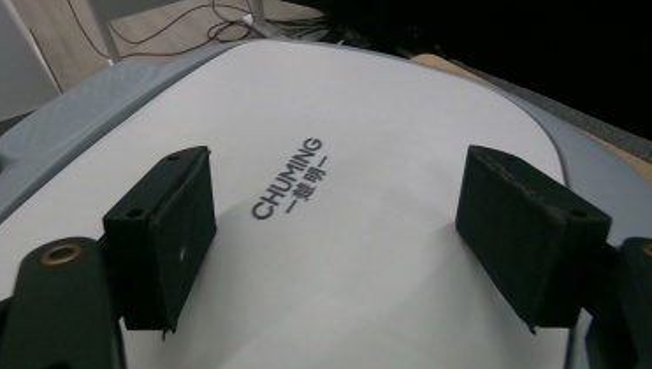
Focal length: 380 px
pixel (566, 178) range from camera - 12 cm
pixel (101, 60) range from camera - 176 cm
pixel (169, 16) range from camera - 207 cm
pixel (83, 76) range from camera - 167 cm
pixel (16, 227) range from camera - 11 cm
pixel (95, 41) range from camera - 188 cm
